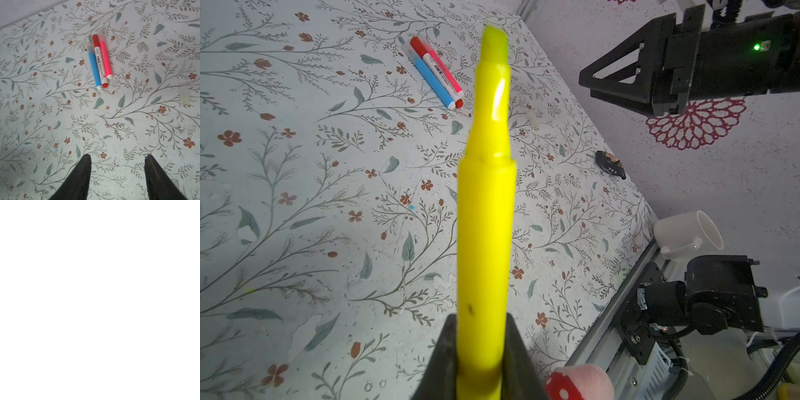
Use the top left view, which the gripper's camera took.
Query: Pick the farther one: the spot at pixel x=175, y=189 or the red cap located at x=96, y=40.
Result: The red cap located at x=96, y=40.
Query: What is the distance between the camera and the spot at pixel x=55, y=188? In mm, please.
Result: 301mm.
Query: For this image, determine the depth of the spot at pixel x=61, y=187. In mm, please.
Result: 67mm.
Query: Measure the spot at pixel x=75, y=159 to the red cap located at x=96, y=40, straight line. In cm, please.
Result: 28.9cm.
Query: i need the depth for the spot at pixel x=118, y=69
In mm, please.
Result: 278mm.
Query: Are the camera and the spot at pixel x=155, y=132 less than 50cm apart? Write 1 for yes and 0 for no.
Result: 1
